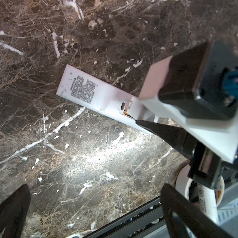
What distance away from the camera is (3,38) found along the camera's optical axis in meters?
0.173

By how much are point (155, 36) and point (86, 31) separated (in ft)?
0.426

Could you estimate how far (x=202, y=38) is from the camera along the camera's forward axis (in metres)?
0.297

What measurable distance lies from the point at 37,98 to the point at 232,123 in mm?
227

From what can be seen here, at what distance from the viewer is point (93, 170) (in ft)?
0.799

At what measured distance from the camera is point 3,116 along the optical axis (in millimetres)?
183

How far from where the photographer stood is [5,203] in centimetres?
6.5

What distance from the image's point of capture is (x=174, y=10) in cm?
27.0

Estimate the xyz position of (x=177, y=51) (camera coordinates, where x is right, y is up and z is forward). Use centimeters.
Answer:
(10.9, 12.2, 28.1)

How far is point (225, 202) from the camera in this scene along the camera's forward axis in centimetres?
35.4

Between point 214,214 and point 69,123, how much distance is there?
1.001 feet

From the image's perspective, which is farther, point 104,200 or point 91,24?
point 104,200

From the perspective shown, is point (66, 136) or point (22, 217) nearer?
point (22, 217)

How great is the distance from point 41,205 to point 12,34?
27.0cm

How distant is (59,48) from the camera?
0.204 m

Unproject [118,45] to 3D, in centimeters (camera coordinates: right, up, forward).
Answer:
(-0.3, 12.3, 23.9)

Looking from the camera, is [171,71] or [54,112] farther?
[54,112]

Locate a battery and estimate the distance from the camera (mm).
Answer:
[126, 112], 206 mm
